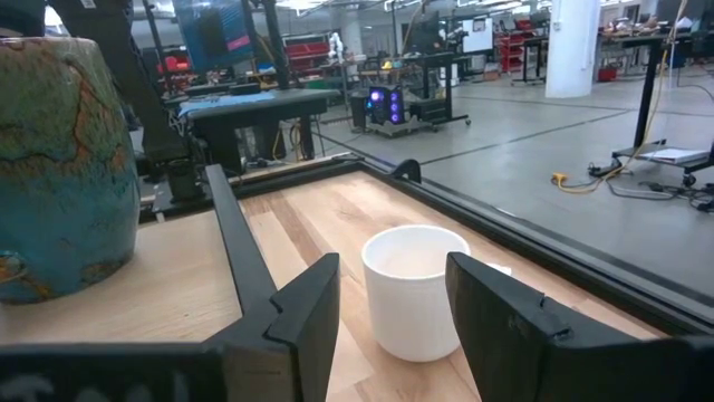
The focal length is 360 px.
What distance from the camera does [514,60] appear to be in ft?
20.059

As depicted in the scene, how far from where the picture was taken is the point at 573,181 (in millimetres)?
2906

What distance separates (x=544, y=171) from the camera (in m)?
3.173

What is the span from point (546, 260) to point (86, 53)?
1.441 ft

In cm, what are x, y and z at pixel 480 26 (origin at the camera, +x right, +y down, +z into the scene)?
(185.3, -268.3, 547.5)

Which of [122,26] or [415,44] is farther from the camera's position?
[415,44]

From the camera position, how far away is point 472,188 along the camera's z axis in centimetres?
301.4

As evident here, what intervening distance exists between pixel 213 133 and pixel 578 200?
2560mm

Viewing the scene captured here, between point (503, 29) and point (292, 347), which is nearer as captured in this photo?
point (292, 347)

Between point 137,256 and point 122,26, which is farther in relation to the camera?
point 122,26

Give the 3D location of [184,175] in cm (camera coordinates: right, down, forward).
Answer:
(-33.0, -5.0, 68.1)

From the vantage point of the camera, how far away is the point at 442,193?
0.621m

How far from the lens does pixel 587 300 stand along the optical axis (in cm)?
35.8

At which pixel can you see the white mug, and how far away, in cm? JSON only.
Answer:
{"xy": [415, 292], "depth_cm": 26.9}

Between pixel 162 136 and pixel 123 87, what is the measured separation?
0.102 meters

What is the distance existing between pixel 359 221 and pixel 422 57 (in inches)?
181.31

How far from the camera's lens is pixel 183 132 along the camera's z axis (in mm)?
660

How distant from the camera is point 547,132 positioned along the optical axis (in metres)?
4.197
